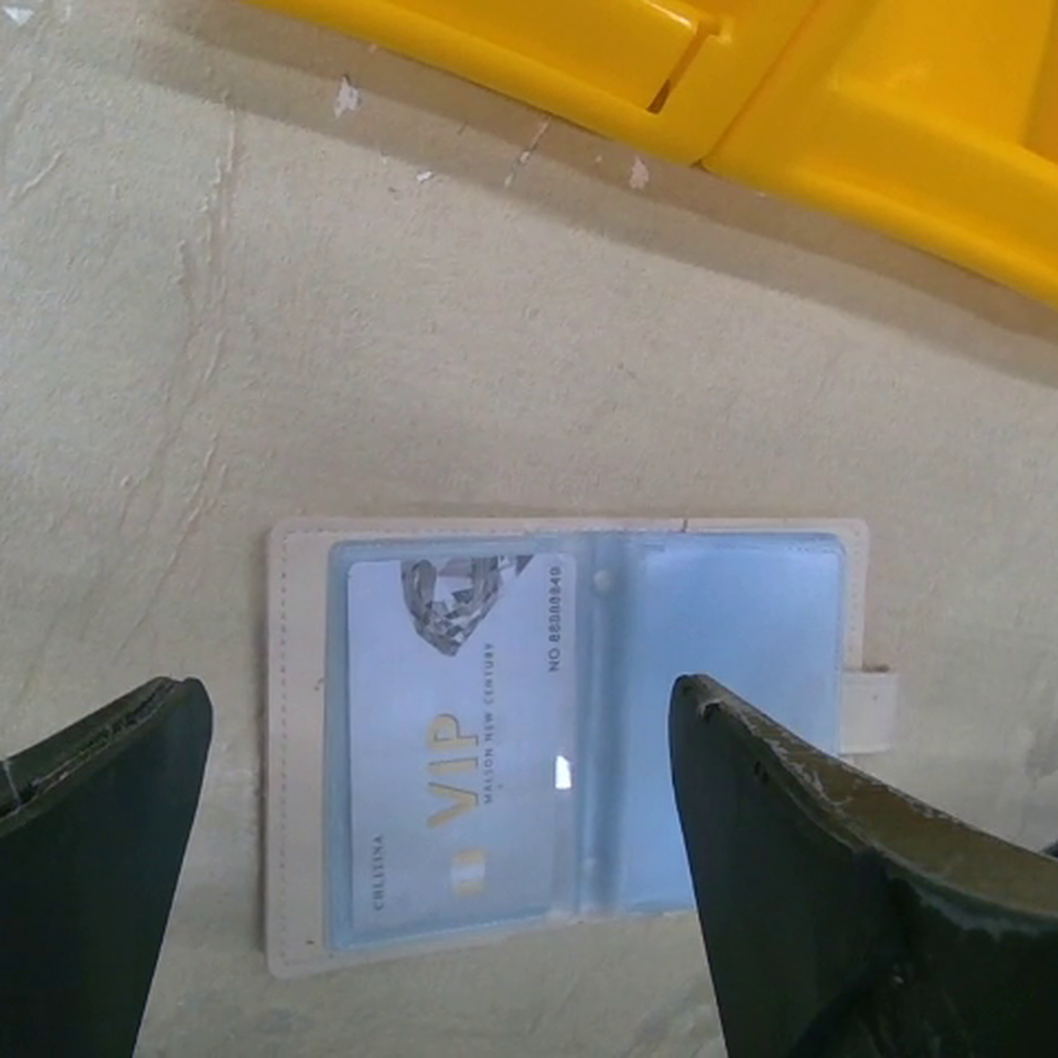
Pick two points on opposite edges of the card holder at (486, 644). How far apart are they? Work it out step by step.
Real size ≈ 9.9 cm
Edge pixels: (577, 524), (582, 921)
Size in the image = √((582 − 577)² + (921 − 524)²) = 397 px
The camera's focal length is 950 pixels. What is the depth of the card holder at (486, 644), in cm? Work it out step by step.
Distance = focal length × real size / size in the image = 950 × 9.9 / 397 = 23.7 cm
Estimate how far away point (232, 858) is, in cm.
21.0
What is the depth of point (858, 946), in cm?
7.6
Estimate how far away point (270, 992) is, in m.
0.216
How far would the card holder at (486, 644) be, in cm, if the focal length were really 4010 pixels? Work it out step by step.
Distance = focal length × real size / size in the image = 4010 × 9.9 / 397 = 100.0 cm
